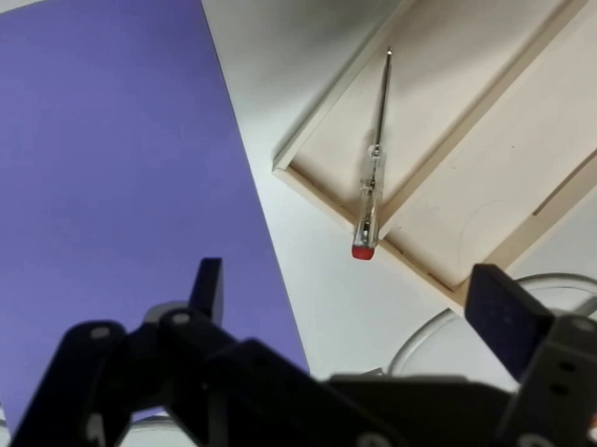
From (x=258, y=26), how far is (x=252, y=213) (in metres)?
0.130

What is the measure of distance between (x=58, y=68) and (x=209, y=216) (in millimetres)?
144

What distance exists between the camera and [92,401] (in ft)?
0.273

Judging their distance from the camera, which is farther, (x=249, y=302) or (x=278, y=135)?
(x=249, y=302)

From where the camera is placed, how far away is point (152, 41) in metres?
0.297

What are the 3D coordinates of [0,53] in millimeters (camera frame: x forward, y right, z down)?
(291, -199, -114)

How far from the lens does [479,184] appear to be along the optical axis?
342mm

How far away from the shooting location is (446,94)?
0.320 meters

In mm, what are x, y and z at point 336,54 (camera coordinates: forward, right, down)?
(310, 25, -114)

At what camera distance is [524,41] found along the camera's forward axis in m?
0.312

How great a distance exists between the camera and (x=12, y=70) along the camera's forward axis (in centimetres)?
29.5

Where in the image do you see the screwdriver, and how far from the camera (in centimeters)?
(375, 151), 32.1 centimeters

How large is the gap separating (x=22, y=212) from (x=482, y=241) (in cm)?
34.9

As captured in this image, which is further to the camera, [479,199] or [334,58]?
[479,199]

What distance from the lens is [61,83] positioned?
30.1cm

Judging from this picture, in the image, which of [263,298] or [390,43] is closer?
[390,43]

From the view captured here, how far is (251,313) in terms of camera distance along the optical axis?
371mm

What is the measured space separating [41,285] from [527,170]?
37.9 cm
